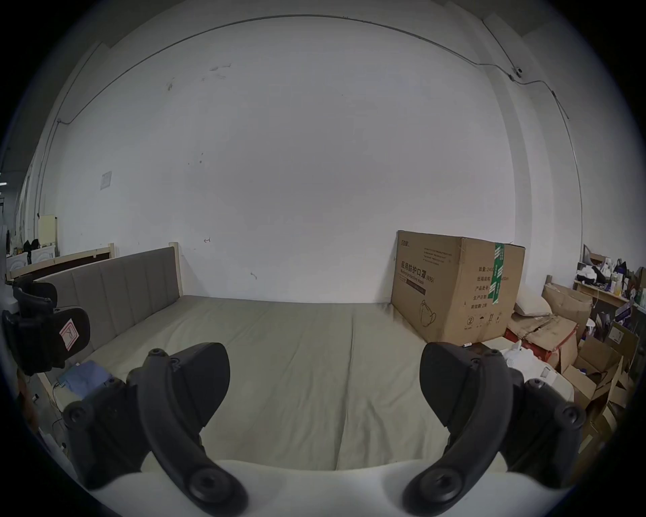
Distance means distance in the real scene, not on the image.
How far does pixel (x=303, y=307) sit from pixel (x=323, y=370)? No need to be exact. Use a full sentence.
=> The distance from pixel (x=323, y=370) to pixel (x=303, y=307) is 569 millimeters.
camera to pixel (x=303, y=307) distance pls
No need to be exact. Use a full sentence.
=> The camera sees pixel (x=303, y=307) at a depth of 1138 millimeters.
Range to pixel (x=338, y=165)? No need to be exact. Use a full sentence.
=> Pixel (x=338, y=165) is at a depth of 1091 millimeters.
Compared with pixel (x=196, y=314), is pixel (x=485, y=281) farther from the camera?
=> No
